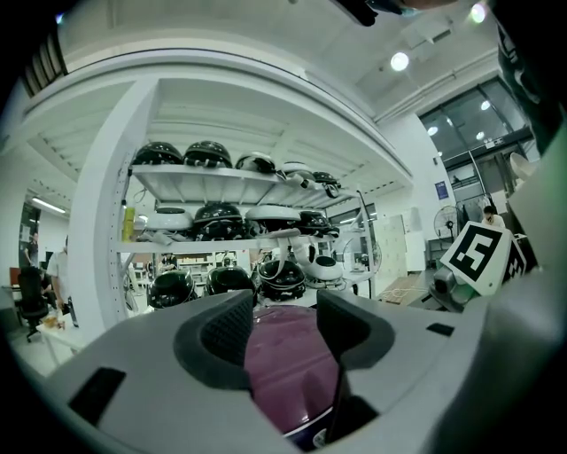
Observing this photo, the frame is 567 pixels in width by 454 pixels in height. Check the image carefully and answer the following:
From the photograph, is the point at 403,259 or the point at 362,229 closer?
the point at 362,229

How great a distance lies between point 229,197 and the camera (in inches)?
44.22

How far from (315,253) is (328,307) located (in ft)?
2.699

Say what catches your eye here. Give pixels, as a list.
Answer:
- lid (288,356)

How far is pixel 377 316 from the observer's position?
0.045 m

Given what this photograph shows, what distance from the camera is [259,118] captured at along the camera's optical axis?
4.486 feet

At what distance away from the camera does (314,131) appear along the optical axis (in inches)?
54.27

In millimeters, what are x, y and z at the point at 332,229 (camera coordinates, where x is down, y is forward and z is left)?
(33, 985, -358)

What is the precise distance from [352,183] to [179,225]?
12.090 feet

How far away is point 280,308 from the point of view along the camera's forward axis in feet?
1.022

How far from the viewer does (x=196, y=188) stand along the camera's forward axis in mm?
867

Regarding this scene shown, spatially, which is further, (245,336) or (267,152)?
(267,152)

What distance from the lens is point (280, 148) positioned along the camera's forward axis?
5.888 ft

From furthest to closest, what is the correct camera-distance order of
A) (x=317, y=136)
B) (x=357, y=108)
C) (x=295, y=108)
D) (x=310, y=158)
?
(x=357, y=108)
(x=310, y=158)
(x=317, y=136)
(x=295, y=108)

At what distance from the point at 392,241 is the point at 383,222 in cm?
66.9

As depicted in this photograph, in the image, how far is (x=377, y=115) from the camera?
10.675 ft

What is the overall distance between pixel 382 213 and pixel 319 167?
9.532ft

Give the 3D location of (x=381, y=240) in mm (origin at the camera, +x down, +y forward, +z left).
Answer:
(506, 3716, -3041)
